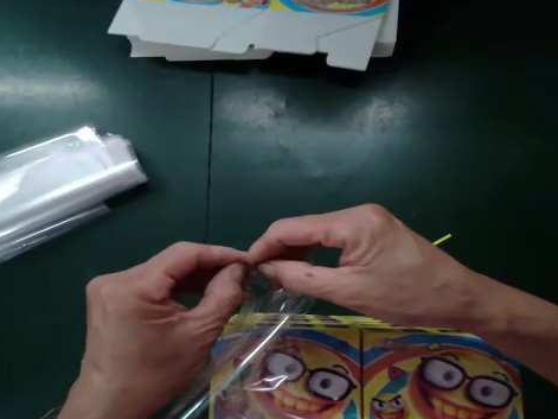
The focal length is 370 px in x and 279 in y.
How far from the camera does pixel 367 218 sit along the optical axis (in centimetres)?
17.2

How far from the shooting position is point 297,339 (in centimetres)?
24.3

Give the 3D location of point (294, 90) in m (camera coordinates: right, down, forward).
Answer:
(0.019, -0.201, 0.507)

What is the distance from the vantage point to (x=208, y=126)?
0.488 metres

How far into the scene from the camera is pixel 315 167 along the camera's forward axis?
0.462 m

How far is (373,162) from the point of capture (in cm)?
46.7

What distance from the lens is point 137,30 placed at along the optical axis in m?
0.513

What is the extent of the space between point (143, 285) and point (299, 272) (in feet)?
0.247

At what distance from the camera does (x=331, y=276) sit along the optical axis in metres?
0.176

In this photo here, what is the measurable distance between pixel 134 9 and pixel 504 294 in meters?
0.611

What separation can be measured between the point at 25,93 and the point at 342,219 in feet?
1.840

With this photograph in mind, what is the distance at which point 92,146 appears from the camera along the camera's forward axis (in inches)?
17.80

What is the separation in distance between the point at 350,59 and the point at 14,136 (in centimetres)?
45.7

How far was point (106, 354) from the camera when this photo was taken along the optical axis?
15.2 cm

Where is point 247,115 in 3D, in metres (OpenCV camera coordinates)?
(-0.041, -0.156, 0.491)

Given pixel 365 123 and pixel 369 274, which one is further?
pixel 365 123

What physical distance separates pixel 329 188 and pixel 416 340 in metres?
0.260

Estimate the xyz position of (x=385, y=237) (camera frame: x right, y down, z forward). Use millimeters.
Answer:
(48, 17, 168)

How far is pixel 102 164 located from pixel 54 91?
0.194 metres
